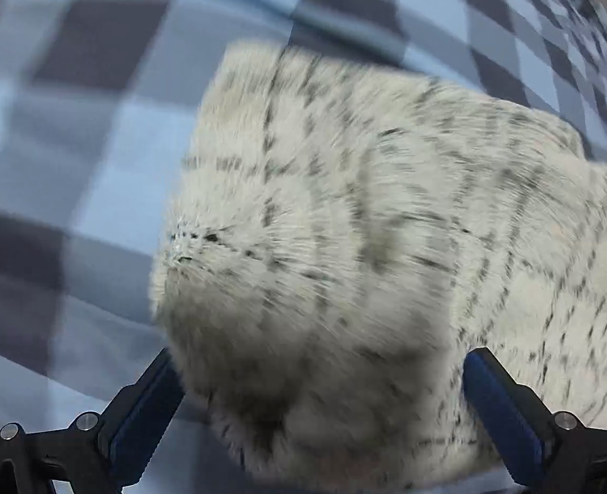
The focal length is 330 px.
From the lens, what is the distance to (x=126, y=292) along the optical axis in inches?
5.43

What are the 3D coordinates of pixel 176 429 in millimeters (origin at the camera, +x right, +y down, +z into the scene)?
(-64, 89, 135)

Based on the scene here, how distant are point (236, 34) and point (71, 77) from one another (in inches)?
4.10

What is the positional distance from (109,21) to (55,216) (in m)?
0.13

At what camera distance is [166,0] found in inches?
6.13

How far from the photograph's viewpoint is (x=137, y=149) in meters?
0.15

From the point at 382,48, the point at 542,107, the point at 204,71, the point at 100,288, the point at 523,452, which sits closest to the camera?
the point at 523,452

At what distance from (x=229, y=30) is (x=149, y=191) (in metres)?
0.11

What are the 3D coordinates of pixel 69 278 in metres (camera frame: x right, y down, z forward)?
(-0.114, 0.014, 0.129)

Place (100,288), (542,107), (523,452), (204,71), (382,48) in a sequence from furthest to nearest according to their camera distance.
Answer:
(542,107) → (382,48) → (204,71) → (100,288) → (523,452)

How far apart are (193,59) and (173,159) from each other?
0.211 ft

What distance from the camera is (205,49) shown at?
162mm

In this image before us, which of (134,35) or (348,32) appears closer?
(134,35)

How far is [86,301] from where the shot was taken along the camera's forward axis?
0.429 ft

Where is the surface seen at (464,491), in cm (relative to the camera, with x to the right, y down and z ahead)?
(12.1, 19.0, 17.8)

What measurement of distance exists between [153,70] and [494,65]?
0.28 m

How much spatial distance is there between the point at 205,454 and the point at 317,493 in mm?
70

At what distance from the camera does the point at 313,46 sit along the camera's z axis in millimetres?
182

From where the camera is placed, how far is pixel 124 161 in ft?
0.48

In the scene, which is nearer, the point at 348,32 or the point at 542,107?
the point at 348,32

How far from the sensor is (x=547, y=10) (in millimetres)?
330

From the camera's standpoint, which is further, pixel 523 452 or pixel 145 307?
pixel 145 307

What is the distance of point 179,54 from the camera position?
15.8 centimetres
